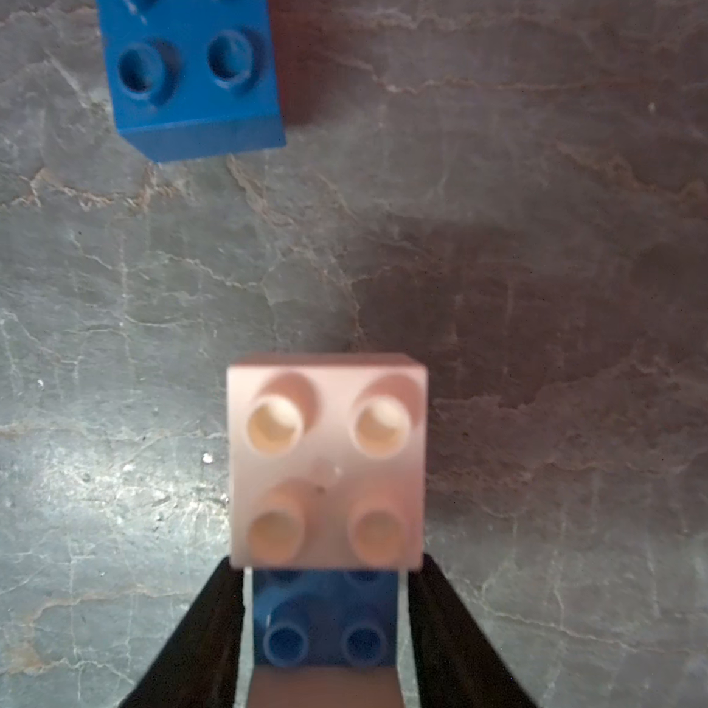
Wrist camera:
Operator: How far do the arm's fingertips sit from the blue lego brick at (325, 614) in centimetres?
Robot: 1.1
